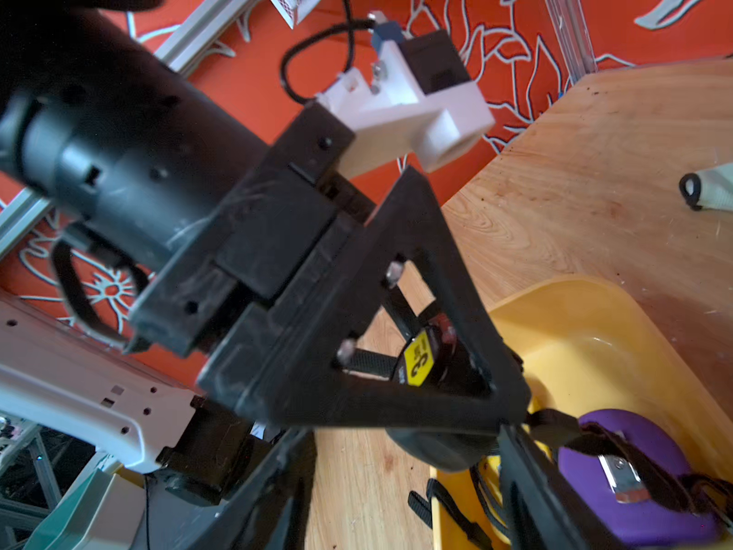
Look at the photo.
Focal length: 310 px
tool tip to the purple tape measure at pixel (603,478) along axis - 5 centimeters
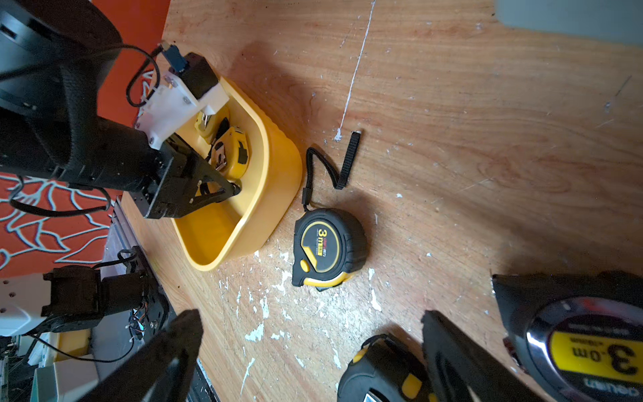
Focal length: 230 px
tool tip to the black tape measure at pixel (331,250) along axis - 8 centimeters
